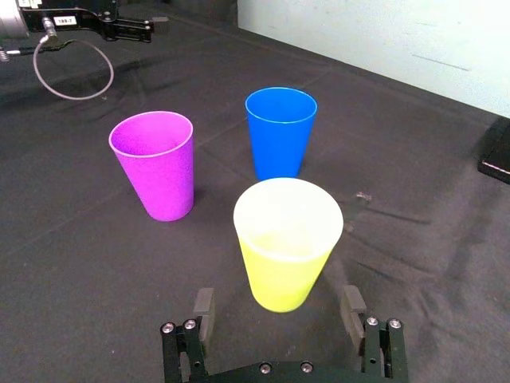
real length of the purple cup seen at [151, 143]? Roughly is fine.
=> Best guess, 0.09 meters.
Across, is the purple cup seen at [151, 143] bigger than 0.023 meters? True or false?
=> True
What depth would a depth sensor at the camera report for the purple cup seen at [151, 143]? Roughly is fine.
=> Depth: 0.28 meters.
